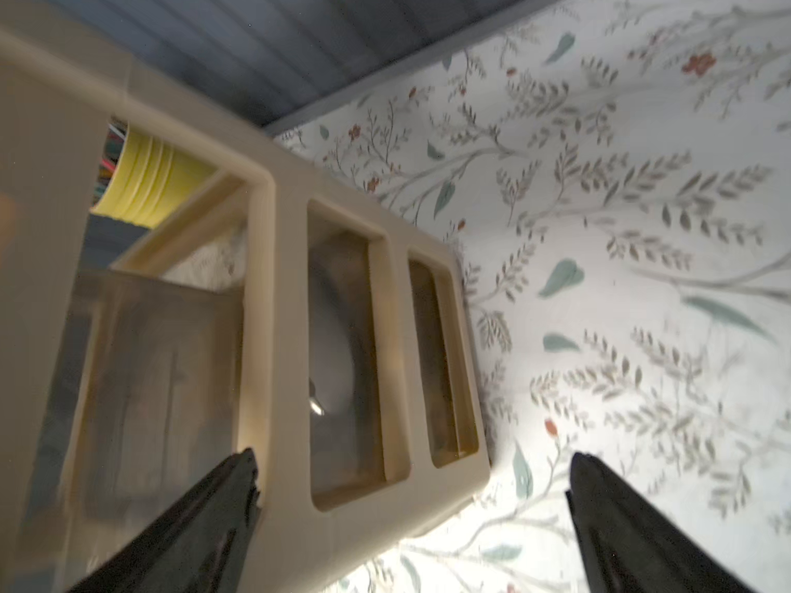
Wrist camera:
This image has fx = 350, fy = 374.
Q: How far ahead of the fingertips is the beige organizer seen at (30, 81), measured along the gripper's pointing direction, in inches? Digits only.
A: 1.8
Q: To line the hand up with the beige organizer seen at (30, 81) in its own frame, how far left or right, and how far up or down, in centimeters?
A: left: 10.9, up: 9.0
